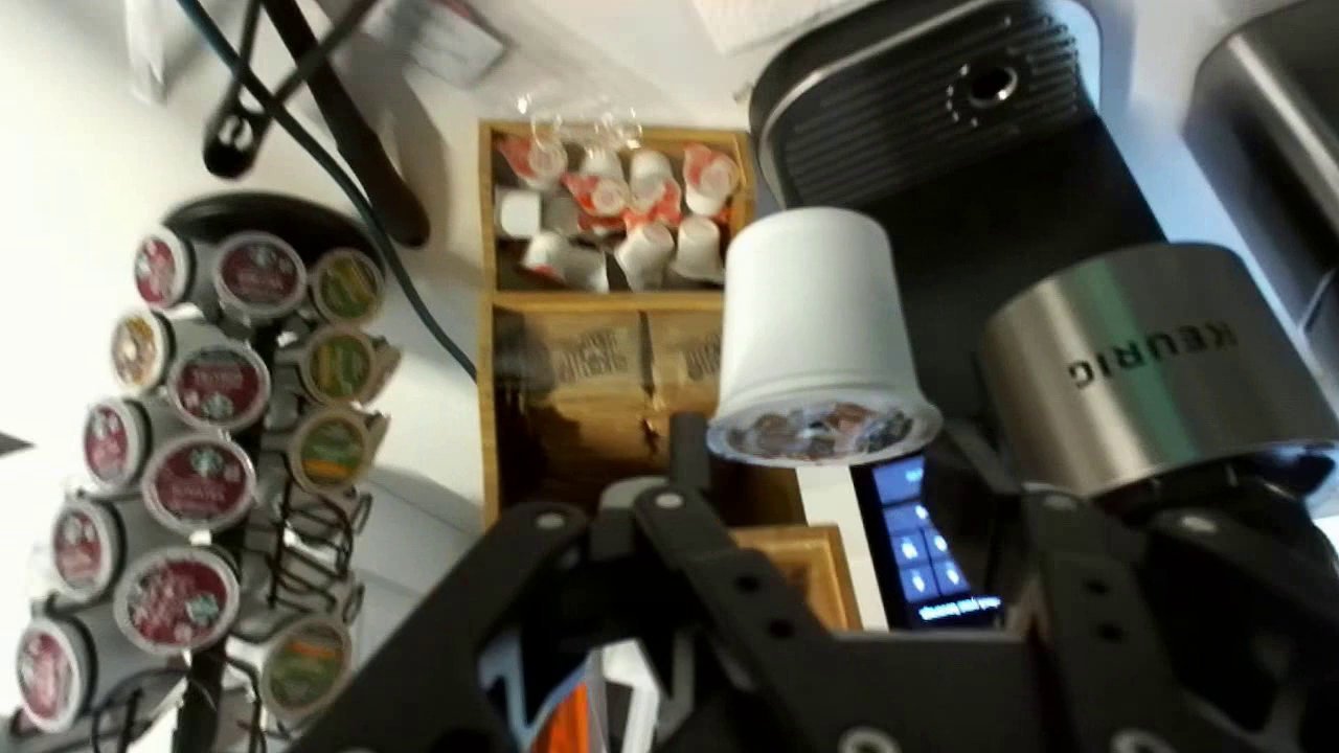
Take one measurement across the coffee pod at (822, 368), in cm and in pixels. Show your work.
Physical span ≈ 6.0 cm
Opposite edges: (816, 207), (826, 464)
Apparent span = sqrt((826 - 816)^2 + (464 - 207)^2) = 257 px
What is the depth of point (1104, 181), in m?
0.45
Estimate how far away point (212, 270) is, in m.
0.45
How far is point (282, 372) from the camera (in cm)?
45.9
